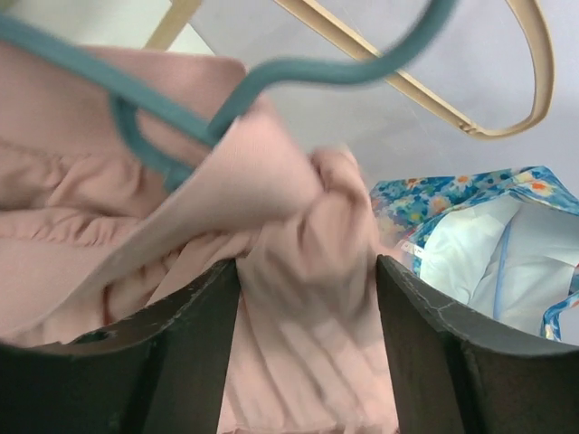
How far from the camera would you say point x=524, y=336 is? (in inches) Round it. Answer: around 3 inches
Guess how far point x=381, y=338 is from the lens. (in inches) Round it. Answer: around 6 inches
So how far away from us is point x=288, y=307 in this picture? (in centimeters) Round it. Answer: around 14 centimeters
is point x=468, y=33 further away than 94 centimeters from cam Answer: no
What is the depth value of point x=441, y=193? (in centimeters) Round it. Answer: around 41 centimeters
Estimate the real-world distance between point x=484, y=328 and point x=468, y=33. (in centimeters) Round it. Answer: around 53 centimeters
